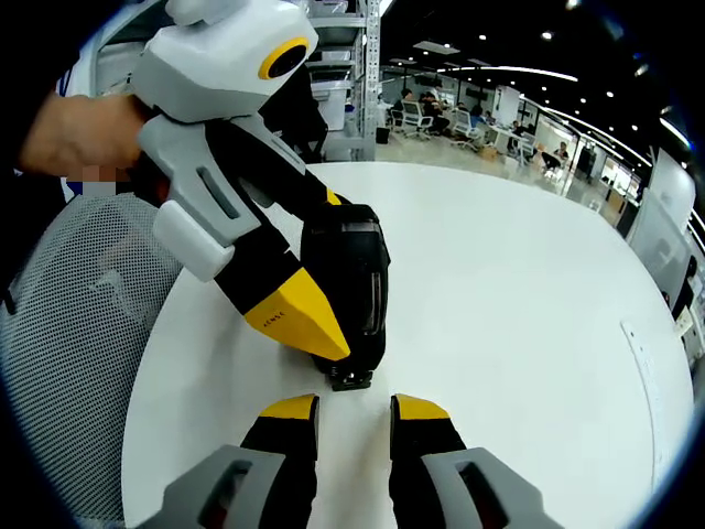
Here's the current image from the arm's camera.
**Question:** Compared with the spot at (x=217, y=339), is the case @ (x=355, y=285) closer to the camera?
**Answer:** yes

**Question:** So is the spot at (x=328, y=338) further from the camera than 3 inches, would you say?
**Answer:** yes

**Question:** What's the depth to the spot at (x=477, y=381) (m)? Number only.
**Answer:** 0.139

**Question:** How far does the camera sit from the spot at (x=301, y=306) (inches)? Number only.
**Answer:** 3.3

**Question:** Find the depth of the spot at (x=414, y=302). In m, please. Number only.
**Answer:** 0.190

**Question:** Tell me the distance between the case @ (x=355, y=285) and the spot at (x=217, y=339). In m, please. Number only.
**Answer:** 0.128

